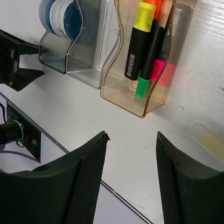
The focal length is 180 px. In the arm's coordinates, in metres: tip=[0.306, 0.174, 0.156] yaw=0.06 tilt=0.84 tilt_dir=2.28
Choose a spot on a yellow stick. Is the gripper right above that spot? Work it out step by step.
Yellow stick: at (218, 149)
Going straight down, the gripper lands at: (189, 105)
Offset right in the image ≈ 0.046 m
Offset up in the image ≈ -0.056 m
Image right, in the arm's axes = (cos(yaw), sin(yaw)) = (cos(0.06), sin(0.06)) = (0.998, 0.060)
Image up, in the arm's axes = (-sin(yaw), cos(yaw)) = (-0.060, 0.998)
Move = offset right × image right + offset up × image up = 0.046 × (0.998, 0.060) + (-0.056) × (-0.060, 0.998) = (0.049, -0.053) m
Target = tip + move = (0.306, 0.174) + (0.049, -0.053) = (0.355, 0.121) m
Distance to move = √(0.049² + (-0.053)²) = 0.072 m
Lined up (within 0.02 m)? 0.072 ≥ 0.02, so no
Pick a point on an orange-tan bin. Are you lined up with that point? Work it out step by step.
Orange-tan bin: at (130, 100)
Going straight down, the gripper lands at: (189, 105)
Offset right in the image ≈ -0.078 m
Offset up in the image ≈ 0.006 m
Image right, in the arm's axes = (cos(yaw), sin(yaw)) = (cos(0.06), sin(0.06)) = (0.998, 0.060)
Image up, in the arm's axes = (-sin(yaw), cos(yaw)) = (-0.060, 0.998)
Move = offset right × image right + offset up × image up = -0.078 × (0.998, 0.060) + 0.006 × (-0.060, 0.998) = (-0.078, 0.001) m
Target = tip + move = (0.306, 0.174) + (-0.078, 0.001) = (0.228, 0.175) m
Distance to move = √((-0.078)² + 0.001²) = 0.078 m
Lined up (within 0.02 m)? 0.078 ≥ 0.02, so no
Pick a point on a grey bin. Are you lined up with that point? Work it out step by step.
Grey bin: at (52, 63)
Going straight down, the gripper lands at: (189, 105)
Offset right in the image ≈ -0.238 m
Offset up in the image ≈ 0.060 m
Image right, in the arm's axes = (cos(yaw), sin(yaw)) = (cos(0.06), sin(0.06)) = (0.998, 0.060)
Image up, in the arm's axes = (-sin(yaw), cos(yaw)) = (-0.060, 0.998)
Move = offset right × image right + offset up × image up = -0.238 × (0.998, 0.060) + 0.060 × (-0.060, 0.998) = (-0.241, 0.046) m
Target = tip + move = (0.306, 0.174) + (-0.241, 0.046) = (0.065, 0.220) m
Distance to move = √((-0.241)² + 0.046²) = 0.245 m
Lined up (within 0.02 m)? 0.245 ≥ 0.02, so no
